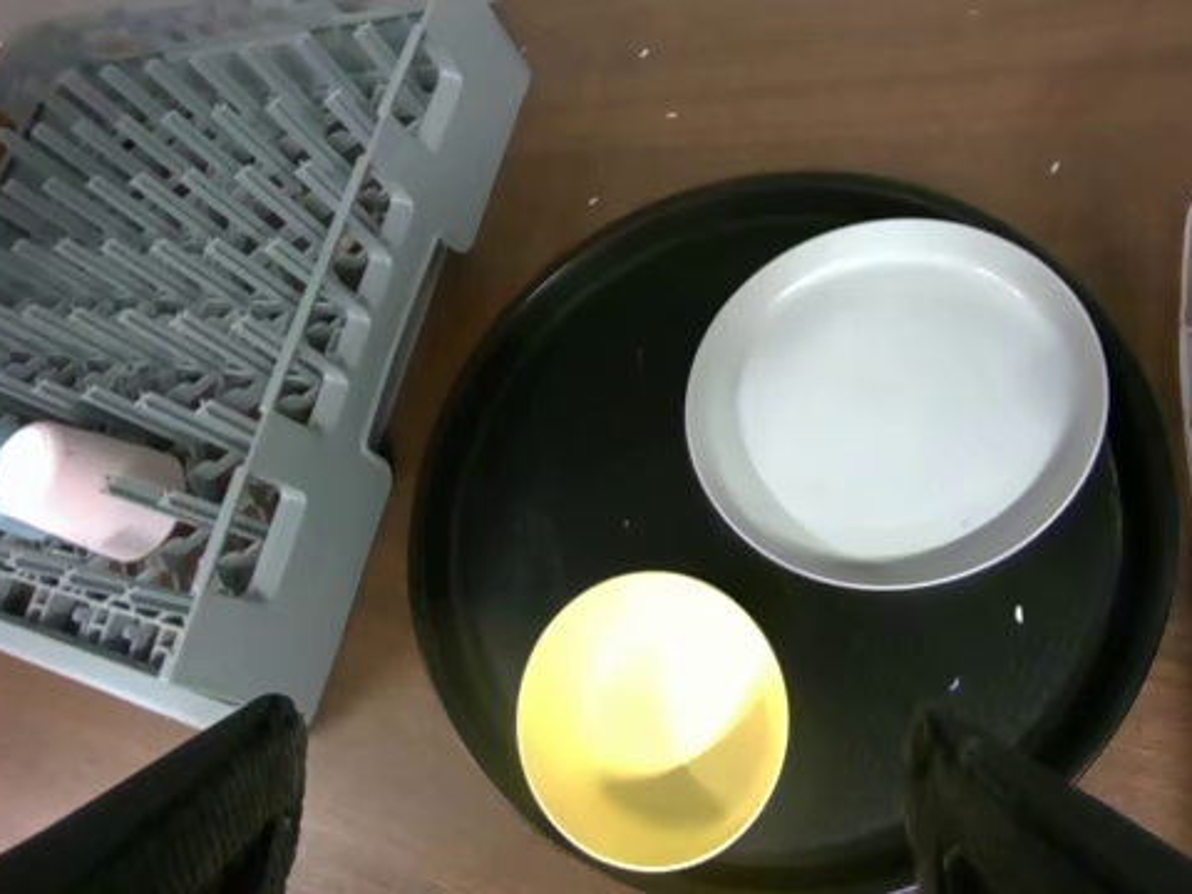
Quick check: is the yellow bowl at (651, 696) too wide for fingers that open to 20 centimetres? Format: JSON
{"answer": false}
If the yellow bowl at (651, 696) were slid to the round black tray at (564, 505), which way would it move in the image, down or up? Format: JSON
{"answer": "up"}
